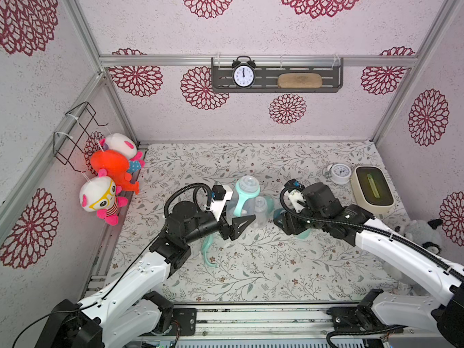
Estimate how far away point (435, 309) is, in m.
0.489
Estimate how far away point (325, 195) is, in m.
0.609
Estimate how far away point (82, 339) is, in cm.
39.7
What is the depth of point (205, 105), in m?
1.124
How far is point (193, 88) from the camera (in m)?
1.059
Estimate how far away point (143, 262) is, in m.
0.551
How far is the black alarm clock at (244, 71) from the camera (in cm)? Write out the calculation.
Physical size ≈ 12.4 cm
Edges: (244, 54), (244, 88)
Apparent size = 88 − 54 = 34 px
Focal length ≈ 250 px
Depth = focal length × physical size / apparent size = 250 × 12.4 / 34 = 91.2 cm
